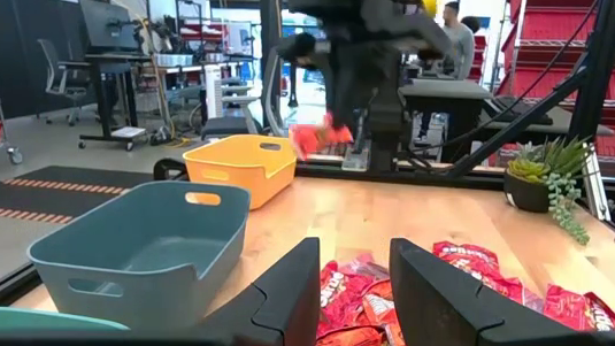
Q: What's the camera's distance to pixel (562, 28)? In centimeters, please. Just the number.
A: 203
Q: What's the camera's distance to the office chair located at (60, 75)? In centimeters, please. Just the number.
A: 395
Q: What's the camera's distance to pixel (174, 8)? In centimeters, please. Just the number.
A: 415
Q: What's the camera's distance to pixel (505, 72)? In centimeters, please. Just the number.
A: 226
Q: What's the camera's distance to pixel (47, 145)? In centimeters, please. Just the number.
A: 379
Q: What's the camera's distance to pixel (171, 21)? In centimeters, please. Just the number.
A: 409
